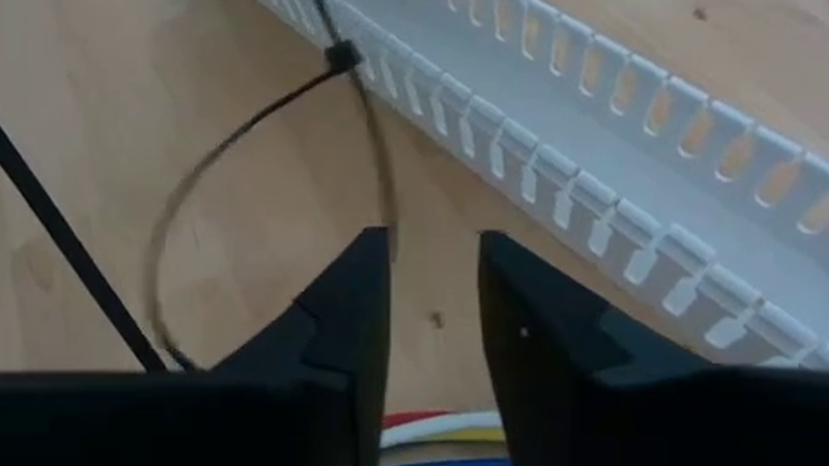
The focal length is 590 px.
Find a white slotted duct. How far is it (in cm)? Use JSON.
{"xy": [477, 54], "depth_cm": 26.9}
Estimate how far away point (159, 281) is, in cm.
23.5
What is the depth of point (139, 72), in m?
0.300
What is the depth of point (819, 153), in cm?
21.7
